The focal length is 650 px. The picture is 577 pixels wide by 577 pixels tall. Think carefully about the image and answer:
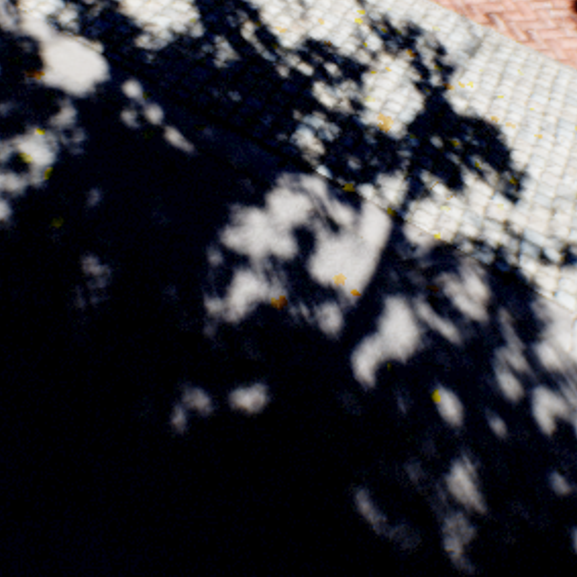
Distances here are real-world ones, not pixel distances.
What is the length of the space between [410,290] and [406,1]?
3.92 meters

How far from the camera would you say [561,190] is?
5755 mm

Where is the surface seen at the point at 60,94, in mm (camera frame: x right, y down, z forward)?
(-1862, -1601, 5190)

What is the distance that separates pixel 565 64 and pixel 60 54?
5.38 meters

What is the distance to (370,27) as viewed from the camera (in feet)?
21.3

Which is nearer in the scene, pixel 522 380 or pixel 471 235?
pixel 522 380

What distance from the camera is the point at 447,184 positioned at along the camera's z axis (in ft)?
18.1

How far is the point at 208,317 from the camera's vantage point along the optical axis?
14.7ft

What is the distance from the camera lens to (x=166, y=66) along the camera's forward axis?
219 inches

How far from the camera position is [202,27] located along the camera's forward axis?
5.91 m

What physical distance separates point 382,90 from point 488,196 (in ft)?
4.67

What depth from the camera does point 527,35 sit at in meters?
7.07

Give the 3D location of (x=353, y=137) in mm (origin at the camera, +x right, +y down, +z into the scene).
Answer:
(581, -1347, 5579)

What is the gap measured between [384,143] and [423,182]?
497 millimetres

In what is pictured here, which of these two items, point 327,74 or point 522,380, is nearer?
point 522,380

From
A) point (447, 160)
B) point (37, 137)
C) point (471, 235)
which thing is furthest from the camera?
point (447, 160)

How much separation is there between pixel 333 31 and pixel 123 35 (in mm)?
2099

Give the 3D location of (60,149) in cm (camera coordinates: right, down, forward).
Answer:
(-173, -108, 492)

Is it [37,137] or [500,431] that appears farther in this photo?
[37,137]

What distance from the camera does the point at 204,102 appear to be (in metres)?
5.44

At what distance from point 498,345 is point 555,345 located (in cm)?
46

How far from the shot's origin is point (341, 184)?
5298mm

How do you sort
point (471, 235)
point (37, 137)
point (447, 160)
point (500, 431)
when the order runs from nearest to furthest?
point (500, 431) < point (37, 137) < point (471, 235) < point (447, 160)
